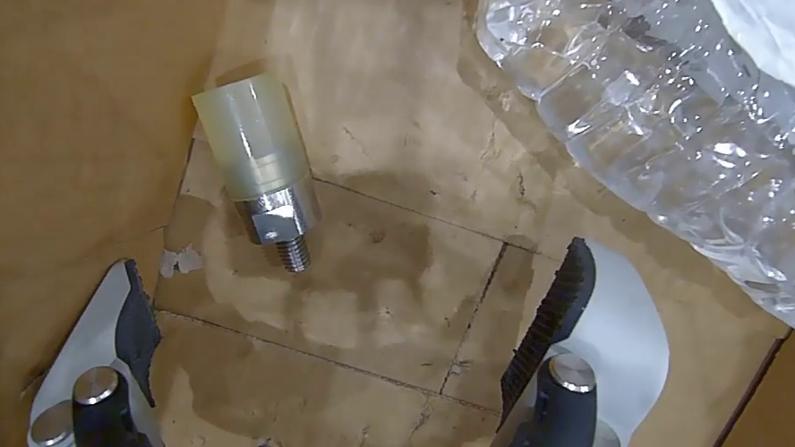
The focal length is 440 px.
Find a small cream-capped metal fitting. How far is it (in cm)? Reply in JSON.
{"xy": [260, 169], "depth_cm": 12.2}
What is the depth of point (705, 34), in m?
0.084
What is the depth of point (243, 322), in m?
0.153
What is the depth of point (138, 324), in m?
0.104
